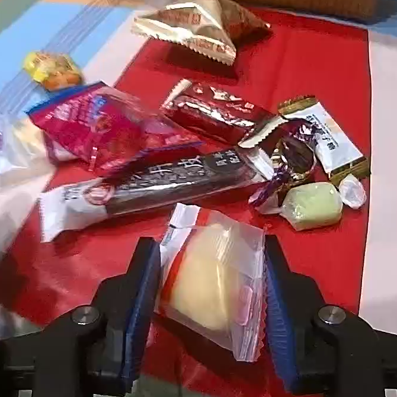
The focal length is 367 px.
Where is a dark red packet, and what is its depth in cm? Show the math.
Pixel: (217, 109)
Opposite edges: (210, 138), (231, 93)
Apparent size = sqrt((231 - 210)**2 + (138 - 93)**2) = 50 px
Actual size ~ 2.5 cm
Depth = focal length * actual size / apparent size = 367 * 2.5 / 50 = 18.4 cm
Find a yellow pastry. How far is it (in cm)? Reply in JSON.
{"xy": [209, 273], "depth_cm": 10.8}
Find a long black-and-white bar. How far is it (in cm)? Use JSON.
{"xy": [142, 189], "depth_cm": 15.4}
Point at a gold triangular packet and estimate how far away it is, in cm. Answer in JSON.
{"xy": [202, 23], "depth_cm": 21.1}
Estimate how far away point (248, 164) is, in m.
0.17
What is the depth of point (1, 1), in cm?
32.3
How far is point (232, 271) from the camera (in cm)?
10.9
